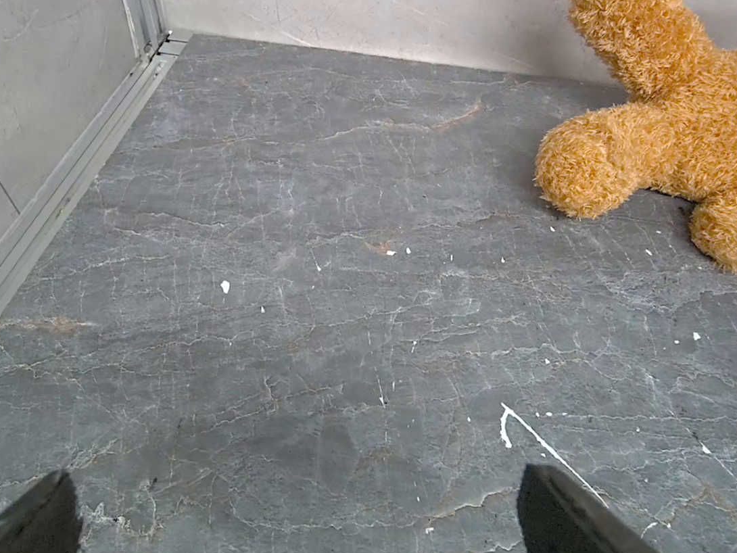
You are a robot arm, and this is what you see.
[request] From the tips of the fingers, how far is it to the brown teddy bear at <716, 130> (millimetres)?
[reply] 417 millimetres.
